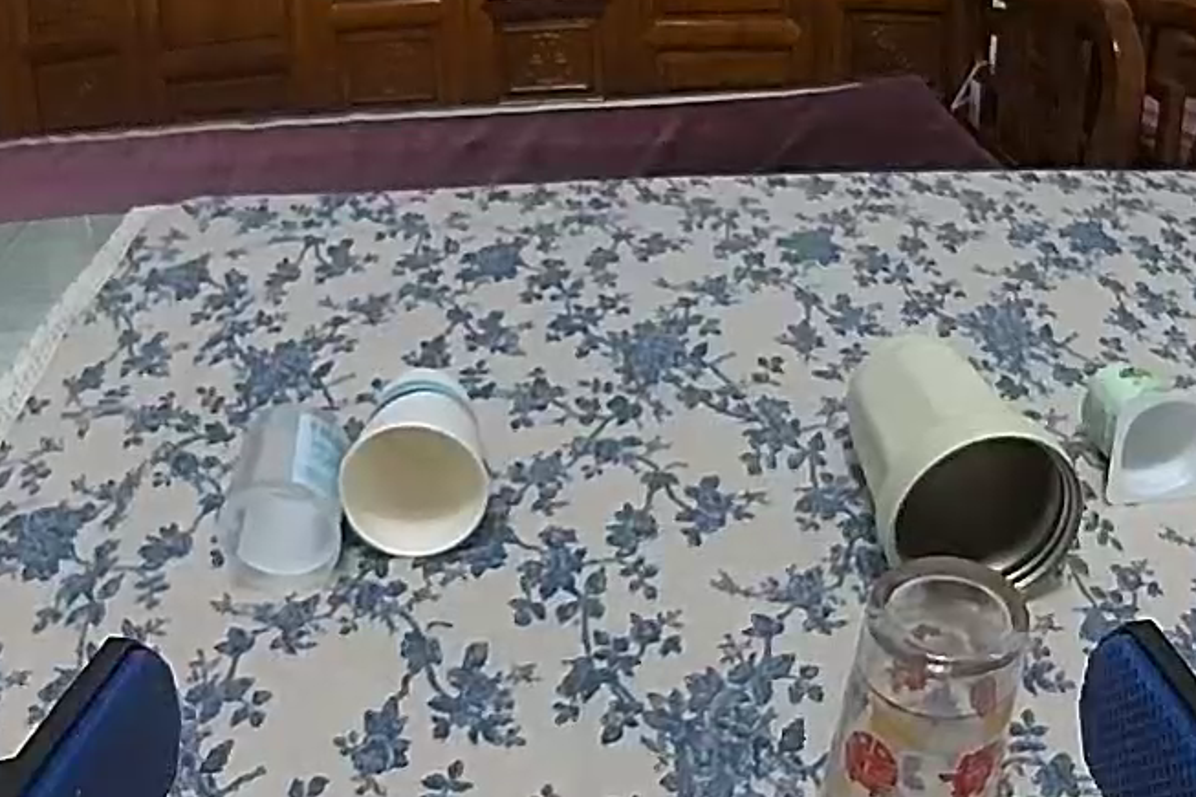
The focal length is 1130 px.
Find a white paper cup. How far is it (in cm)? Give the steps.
Pixel: (416, 488)
Opposite edges: (361, 429), (486, 508)
Size in the image = √((486 − 361)² + (508 − 429)²) = 148 px
Physical size ≈ 6.9 cm
Depth = focal length × physical size / size in the image = 1130 × 6.9 / 148 = 52.7 cm
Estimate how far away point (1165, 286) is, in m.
0.766
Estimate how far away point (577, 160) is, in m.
1.317
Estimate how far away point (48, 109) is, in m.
1.525
